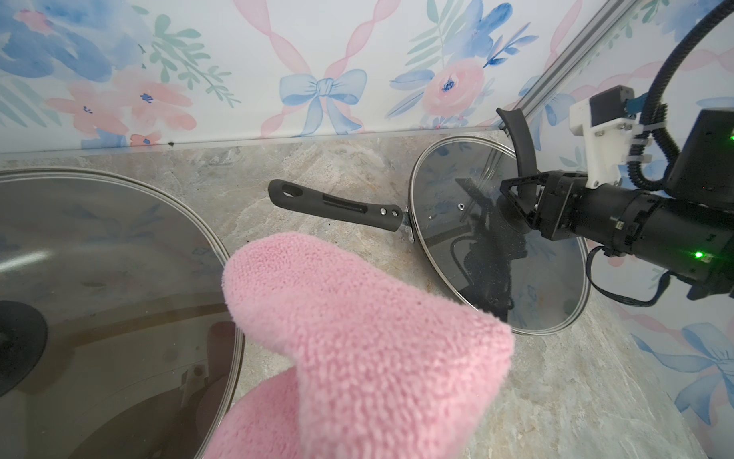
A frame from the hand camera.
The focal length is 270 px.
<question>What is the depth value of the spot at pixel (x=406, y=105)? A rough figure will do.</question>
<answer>54 cm</answer>
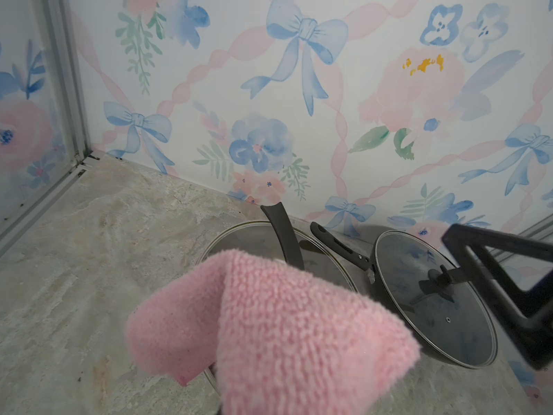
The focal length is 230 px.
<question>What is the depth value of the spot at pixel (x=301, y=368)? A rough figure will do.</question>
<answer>5 cm</answer>
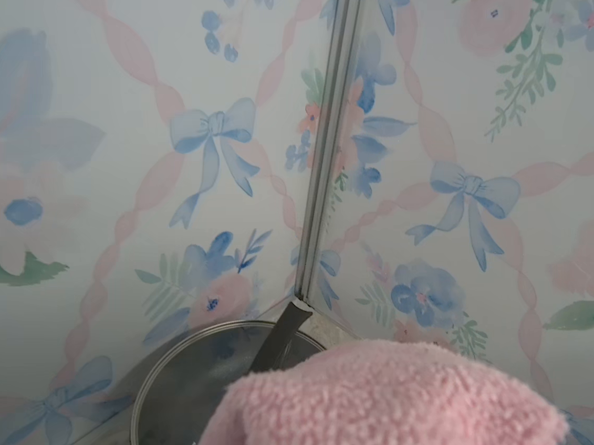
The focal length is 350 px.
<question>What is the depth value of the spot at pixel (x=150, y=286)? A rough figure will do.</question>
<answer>55 cm</answer>
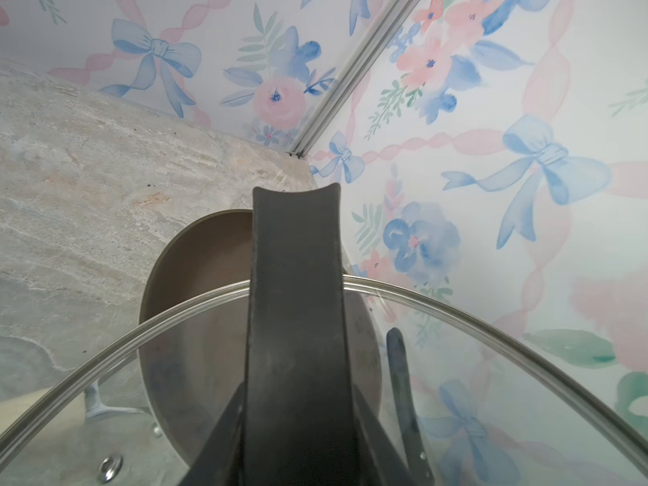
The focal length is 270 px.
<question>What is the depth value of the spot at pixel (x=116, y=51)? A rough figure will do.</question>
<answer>45 cm</answer>
